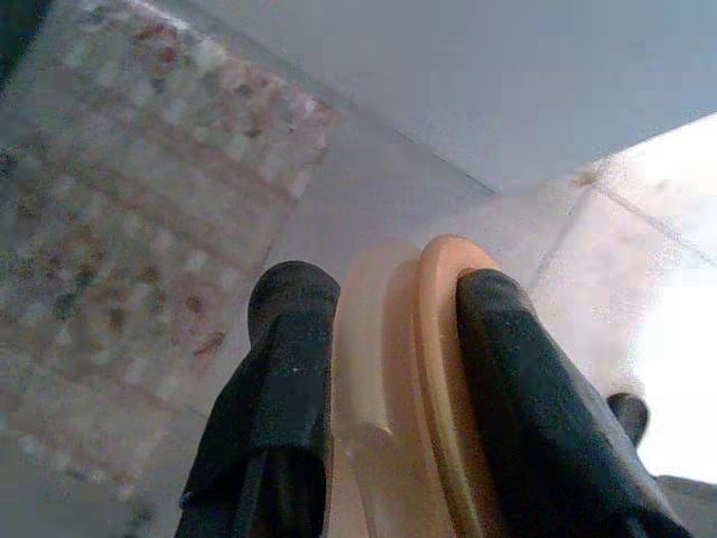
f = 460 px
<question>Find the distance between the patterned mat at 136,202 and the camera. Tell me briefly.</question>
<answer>Roughly 0.661m.</answer>
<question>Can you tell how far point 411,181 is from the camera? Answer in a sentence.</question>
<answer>Its depth is about 0.673m.</answer>
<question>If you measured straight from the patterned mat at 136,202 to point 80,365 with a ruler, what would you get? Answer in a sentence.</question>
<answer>They're about 0.254m apart.</answer>
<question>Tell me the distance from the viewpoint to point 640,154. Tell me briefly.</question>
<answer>Depth: 0.690m.</answer>
